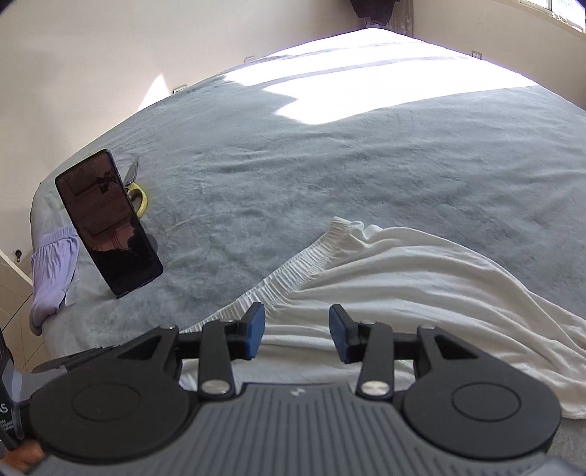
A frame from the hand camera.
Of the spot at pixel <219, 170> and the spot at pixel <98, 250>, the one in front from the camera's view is the spot at pixel <98, 250>.
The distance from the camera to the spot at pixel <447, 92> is twenty-one inches.
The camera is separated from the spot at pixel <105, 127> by forty-one inches.
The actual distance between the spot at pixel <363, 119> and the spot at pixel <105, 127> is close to fifty-two inches.
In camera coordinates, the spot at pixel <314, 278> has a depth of ten inches.
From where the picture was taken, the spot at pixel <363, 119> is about seventeen inches away.
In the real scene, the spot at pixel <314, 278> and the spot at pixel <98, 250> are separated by ten inches, point to point.
